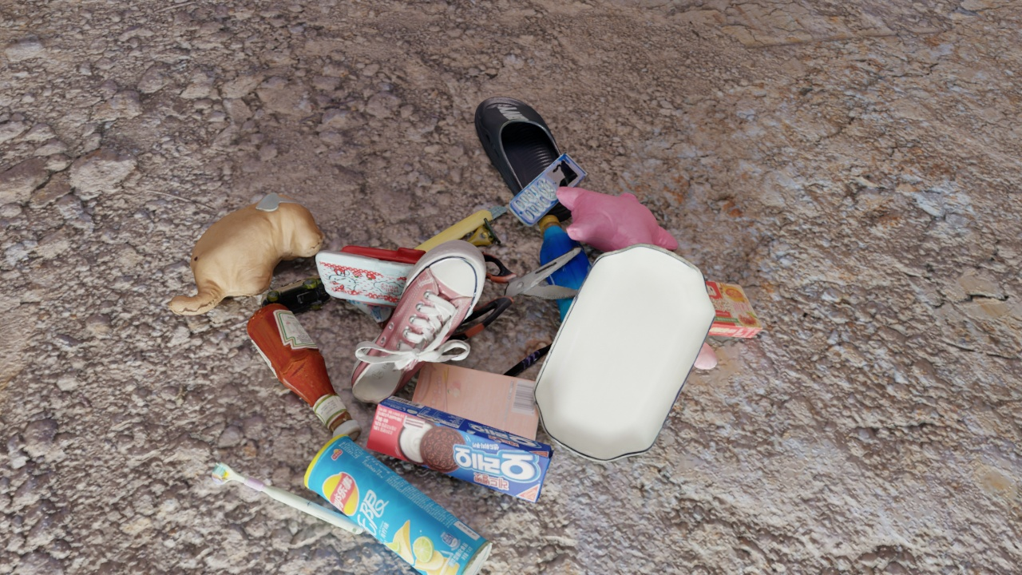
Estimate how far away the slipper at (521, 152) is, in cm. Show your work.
Opposite edges: (493, 97), (561, 221)
True span across the view ≈ 21.9 cm
Span in pixels = sqrt((561 - 493)^2 + (221 - 97)^2) = 141 px
Focal length ≈ 730 px
Depth = focal length * true span / span in pixels = 730 * 21.9 / 141 = 113.4 cm
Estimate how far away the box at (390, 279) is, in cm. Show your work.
Opposite edges: (318, 272), (485, 274)
True span across the view ≈ 21.5 cm
Span in pixels = sqrt((485 - 318)^2 + (274 - 272)^2) = 167 px
Depth = focal length * true span / span in pixels = 730 * 21.5 / 167 = 94.0 cm
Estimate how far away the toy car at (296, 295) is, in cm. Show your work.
Opposite edges: (262, 305), (324, 286)
True span across the view ≈ 8.6 cm
Span in pixels = sqrt((324 - 262)^2 + (305 - 286)^2) = 65 px
Depth = focal length * true span / span in pixels = 730 * 8.6 / 65 = 96.6 cm
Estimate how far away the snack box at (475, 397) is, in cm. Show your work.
Opposite edges: (418, 375), (537, 413)
True span across the view ≈ 15.4 cm
Span in pixels = sqrt((537 - 418)^2 + (413 - 375)^2) = 125 px
Depth = focal length * true span / span in pixels = 730 * 15.4 / 125 = 89.9 cm
